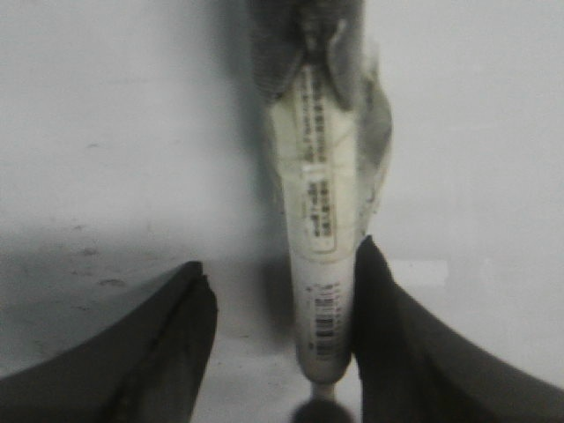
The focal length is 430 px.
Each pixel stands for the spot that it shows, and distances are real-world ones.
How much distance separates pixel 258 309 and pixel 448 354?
63 mm

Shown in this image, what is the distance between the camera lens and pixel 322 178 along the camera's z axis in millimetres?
76

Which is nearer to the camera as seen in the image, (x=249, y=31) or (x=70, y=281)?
(x=249, y=31)

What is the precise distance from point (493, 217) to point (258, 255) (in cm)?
6.4

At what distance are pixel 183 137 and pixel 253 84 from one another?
0.77 inches

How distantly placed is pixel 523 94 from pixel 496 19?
1.9cm

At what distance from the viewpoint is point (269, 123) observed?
7.4 centimetres

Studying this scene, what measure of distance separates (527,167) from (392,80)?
44 millimetres

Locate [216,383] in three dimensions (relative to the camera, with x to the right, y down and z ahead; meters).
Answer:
(-0.021, 0.059, 0.136)

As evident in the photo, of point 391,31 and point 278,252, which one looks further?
point 278,252

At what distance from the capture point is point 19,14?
8.3 centimetres

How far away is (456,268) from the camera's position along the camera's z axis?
0.124m

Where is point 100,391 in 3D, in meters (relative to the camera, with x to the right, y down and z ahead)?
(-0.027, 0.029, 0.064)

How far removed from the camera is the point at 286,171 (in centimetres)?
7.7

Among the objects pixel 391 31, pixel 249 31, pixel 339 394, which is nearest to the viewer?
pixel 249 31

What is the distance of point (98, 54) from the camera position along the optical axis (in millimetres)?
88

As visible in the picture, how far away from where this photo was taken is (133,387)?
0.229ft

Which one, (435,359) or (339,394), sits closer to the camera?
(435,359)

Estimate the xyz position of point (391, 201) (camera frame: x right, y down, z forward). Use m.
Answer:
(0.028, 0.002, 0.112)

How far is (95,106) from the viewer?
92 mm

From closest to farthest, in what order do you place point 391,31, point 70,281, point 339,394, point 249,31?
1. point 249,31
2. point 391,31
3. point 70,281
4. point 339,394

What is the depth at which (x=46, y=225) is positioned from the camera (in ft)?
0.345
